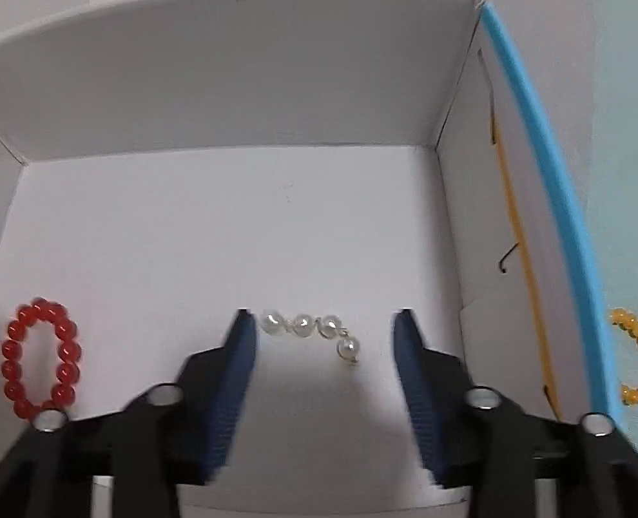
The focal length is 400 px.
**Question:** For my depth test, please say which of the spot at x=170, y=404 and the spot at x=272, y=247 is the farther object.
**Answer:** The spot at x=272, y=247

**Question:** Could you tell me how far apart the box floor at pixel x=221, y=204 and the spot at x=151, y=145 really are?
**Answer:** Approx. 0.071 metres

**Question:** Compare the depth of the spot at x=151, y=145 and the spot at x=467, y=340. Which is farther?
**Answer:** The spot at x=151, y=145

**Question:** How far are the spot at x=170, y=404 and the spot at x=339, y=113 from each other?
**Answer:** Approx. 0.193 metres

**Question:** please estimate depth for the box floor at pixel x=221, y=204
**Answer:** Approx. 0.238 metres

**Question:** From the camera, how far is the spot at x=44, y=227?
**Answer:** Approx. 0.235 metres

